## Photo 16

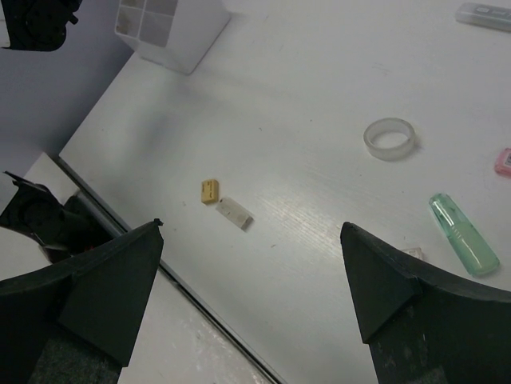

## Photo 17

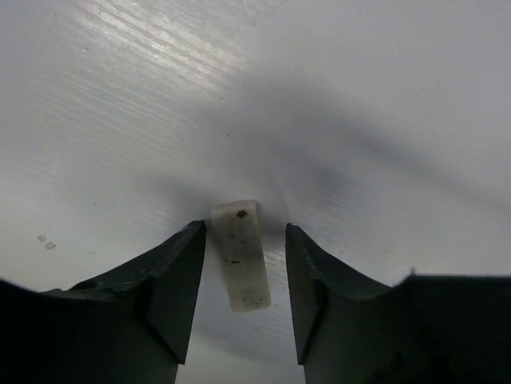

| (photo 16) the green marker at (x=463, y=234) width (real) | 27 millimeters. |
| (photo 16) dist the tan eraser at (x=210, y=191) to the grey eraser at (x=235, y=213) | 56 millimeters. |
